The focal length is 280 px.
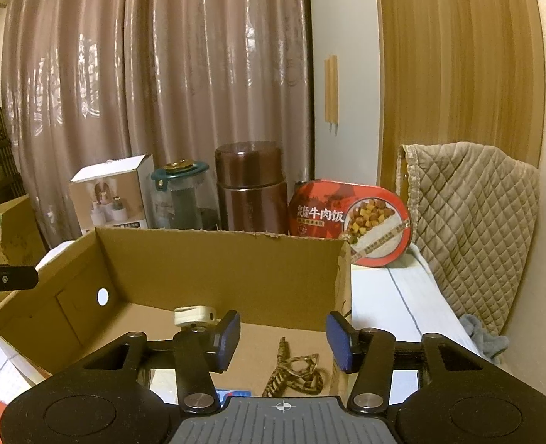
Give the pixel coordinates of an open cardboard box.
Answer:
(222, 259)

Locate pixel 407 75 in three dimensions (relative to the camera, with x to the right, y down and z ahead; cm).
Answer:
(25.6, -29.0, 46.4)

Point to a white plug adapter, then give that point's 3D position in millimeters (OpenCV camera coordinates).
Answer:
[194,315], at (-92, 107, 315)

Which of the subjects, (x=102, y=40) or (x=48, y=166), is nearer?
(x=102, y=40)

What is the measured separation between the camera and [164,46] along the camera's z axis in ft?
3.68

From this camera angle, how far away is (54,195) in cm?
136.6

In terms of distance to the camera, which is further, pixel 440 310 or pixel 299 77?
pixel 299 77

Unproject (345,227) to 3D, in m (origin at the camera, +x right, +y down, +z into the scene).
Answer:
(0.118, 0.008, 0.463)

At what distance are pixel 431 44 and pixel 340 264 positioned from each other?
0.50 metres

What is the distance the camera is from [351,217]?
456 mm

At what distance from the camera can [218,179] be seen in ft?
1.50

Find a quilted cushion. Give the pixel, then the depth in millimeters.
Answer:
(473, 221), 512 millimeters

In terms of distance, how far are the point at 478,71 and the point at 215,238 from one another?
0.63 metres

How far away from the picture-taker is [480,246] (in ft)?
1.74

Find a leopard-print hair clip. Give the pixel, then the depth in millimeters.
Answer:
(294, 375), 274 millimeters

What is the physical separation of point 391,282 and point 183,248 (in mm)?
311

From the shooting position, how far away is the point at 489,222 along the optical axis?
515 mm

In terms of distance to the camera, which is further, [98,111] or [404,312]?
[98,111]

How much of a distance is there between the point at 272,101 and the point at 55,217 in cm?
144.1

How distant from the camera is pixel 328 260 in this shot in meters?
0.29

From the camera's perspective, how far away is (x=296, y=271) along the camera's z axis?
0.30 m
